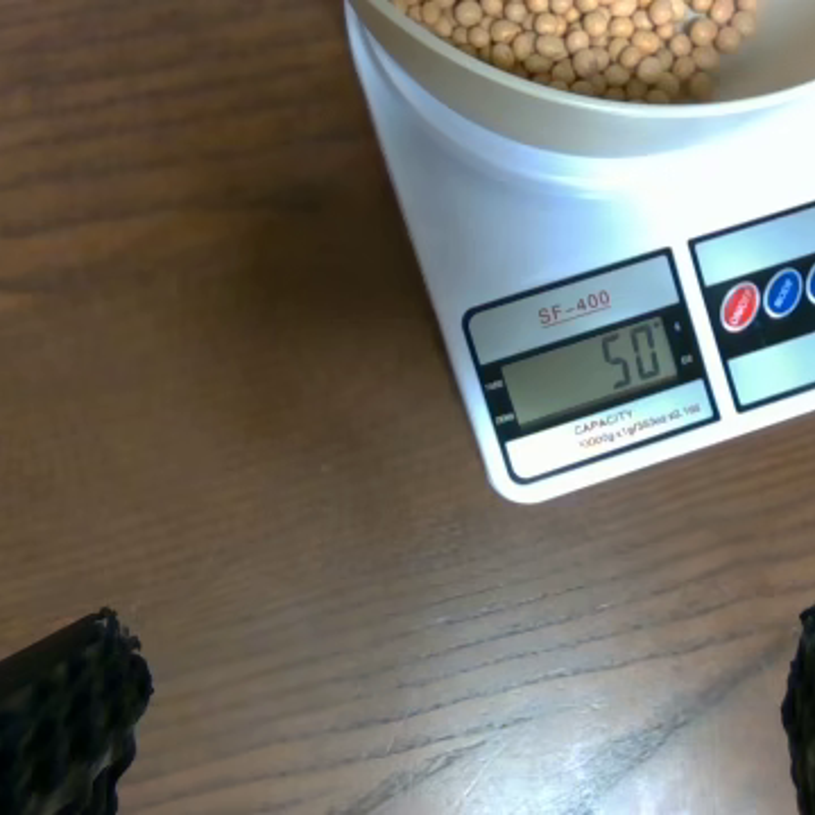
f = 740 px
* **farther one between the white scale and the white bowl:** The white scale.
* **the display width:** 20 mm.
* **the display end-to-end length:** 51 mm.
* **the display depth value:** 223 mm.
